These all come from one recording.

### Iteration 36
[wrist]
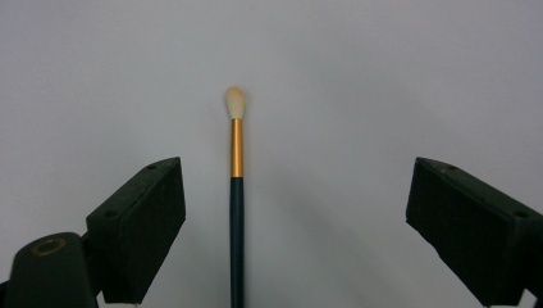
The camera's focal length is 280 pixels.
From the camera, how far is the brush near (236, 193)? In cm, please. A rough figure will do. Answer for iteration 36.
roughly 15 cm

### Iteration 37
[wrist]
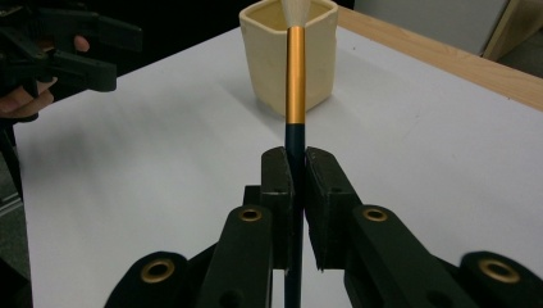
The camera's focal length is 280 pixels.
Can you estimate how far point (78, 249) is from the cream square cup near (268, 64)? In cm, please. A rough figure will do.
roughly 25 cm

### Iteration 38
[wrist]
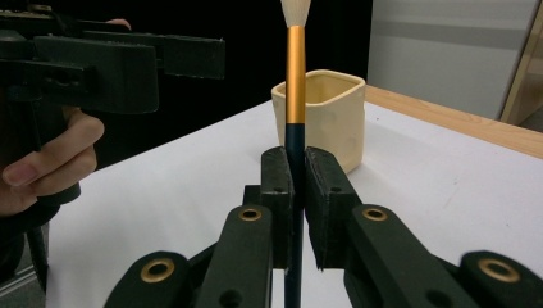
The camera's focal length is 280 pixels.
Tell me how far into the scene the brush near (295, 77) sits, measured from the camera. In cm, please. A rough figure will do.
roughly 9 cm
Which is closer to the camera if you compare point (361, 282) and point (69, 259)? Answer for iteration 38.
point (361, 282)
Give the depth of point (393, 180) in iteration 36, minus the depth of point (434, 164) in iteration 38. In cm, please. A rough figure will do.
-16 cm
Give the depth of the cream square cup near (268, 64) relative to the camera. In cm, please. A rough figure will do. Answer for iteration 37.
roughly 29 cm
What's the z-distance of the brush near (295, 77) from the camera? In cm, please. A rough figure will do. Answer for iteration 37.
roughly 9 cm
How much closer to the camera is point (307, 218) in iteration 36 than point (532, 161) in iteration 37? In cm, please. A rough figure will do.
10 cm
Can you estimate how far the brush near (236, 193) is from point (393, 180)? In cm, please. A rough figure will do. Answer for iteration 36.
roughly 10 cm
